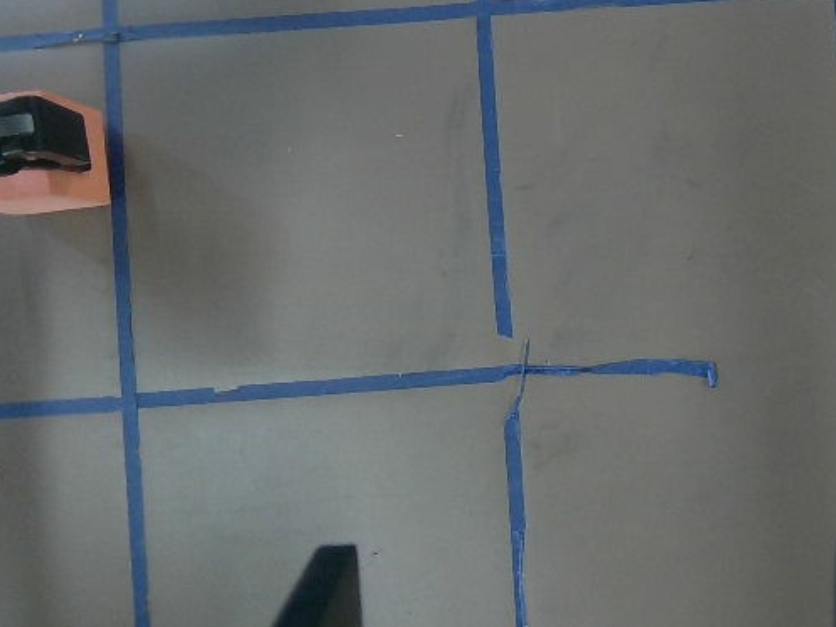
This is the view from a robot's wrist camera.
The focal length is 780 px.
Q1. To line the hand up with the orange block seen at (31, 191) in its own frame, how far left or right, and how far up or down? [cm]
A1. Left 29.7 centimetres, up 7.7 centimetres.

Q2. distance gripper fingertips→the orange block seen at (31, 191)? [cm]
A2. 41.8 centimetres.

